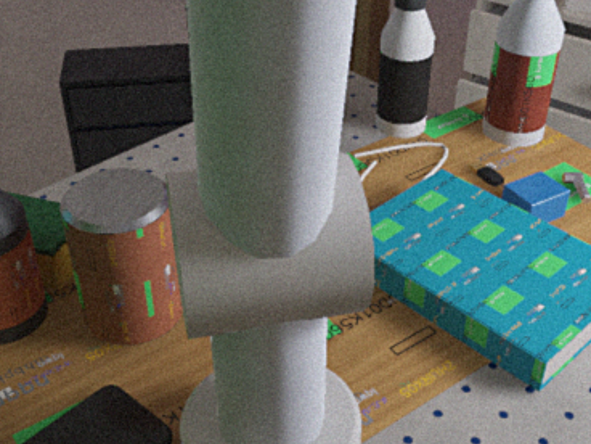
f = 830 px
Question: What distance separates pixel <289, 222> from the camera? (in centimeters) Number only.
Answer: 37.0

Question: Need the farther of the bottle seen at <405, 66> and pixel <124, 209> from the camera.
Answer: bottle seen at <405, 66>

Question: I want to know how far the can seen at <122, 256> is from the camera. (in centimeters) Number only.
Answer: 55.2

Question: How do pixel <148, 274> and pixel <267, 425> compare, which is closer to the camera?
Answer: pixel <267, 425>

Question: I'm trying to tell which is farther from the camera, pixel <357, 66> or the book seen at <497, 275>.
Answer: pixel <357, 66>

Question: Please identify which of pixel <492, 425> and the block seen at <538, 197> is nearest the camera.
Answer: pixel <492, 425>

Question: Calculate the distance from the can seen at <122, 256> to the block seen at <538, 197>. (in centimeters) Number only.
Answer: 35.8

